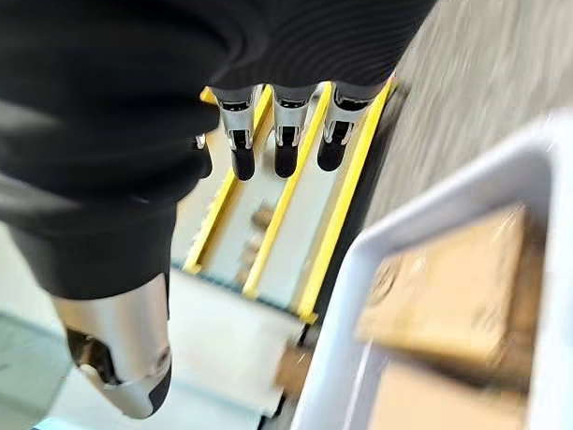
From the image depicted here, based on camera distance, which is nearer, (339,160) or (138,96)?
(138,96)

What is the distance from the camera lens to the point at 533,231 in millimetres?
240

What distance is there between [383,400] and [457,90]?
4.141 feet

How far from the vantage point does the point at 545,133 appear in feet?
0.641

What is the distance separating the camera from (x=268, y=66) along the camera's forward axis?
0.247ft

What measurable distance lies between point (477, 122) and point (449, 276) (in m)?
0.933

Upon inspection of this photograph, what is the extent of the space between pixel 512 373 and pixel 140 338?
0.255 metres

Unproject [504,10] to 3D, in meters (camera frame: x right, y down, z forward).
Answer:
(0.806, -0.756, 1.141)

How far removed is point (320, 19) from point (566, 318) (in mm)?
172

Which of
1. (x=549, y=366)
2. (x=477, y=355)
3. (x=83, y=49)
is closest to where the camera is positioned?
(x=83, y=49)

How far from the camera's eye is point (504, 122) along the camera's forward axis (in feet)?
2.945

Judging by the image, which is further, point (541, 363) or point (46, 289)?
point (541, 363)

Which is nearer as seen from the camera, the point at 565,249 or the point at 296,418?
the point at 565,249

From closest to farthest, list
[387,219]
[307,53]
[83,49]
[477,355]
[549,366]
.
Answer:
1. [83,49]
2. [307,53]
3. [549,366]
4. [477,355]
5. [387,219]

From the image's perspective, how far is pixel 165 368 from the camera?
0.268 ft

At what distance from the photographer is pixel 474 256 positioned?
0.909 ft

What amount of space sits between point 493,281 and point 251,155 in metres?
0.218

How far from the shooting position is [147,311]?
6.9 centimetres

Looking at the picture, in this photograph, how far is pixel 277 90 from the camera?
0.127m

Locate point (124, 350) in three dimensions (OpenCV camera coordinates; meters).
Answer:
(-0.040, 0.033, 0.070)

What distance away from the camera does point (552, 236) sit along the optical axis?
6.40 inches

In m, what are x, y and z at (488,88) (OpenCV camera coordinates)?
(0.677, -0.424, 1.034)

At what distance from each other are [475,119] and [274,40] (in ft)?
3.902
